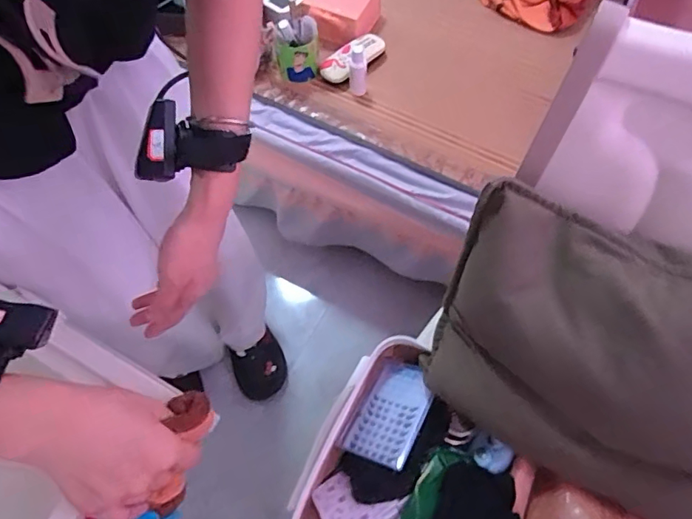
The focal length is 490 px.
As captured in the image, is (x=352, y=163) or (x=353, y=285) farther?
(x=353, y=285)

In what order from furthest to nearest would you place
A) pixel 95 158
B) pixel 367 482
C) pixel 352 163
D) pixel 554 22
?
pixel 554 22
pixel 352 163
pixel 367 482
pixel 95 158

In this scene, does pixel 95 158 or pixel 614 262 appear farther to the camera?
pixel 95 158

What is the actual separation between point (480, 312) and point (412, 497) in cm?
23.9

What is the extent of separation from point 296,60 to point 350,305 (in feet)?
1.931

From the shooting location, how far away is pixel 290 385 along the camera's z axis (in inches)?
46.14

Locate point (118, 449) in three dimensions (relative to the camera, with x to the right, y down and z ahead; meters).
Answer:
(-0.158, 0.132, 0.367)

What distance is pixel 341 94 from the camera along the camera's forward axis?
944 mm

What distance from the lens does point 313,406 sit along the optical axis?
114.4 centimetres

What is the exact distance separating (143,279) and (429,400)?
17.10 inches

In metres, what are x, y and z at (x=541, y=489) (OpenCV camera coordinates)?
(0.252, 0.291, 0.633)

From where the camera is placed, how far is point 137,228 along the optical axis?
681mm

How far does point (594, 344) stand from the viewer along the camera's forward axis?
489 mm

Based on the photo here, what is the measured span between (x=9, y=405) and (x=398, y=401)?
47.5cm

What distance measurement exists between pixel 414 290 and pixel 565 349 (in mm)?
652

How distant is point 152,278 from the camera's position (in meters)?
0.739

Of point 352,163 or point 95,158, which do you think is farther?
point 352,163

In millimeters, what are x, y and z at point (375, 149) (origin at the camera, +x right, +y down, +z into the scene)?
(57, -206, 886)

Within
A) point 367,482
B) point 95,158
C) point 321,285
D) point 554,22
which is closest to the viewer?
point 95,158

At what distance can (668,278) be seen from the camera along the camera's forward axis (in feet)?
1.521

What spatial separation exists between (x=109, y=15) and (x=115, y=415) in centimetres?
35.4

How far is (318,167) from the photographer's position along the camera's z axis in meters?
0.933

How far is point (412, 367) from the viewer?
0.726 metres
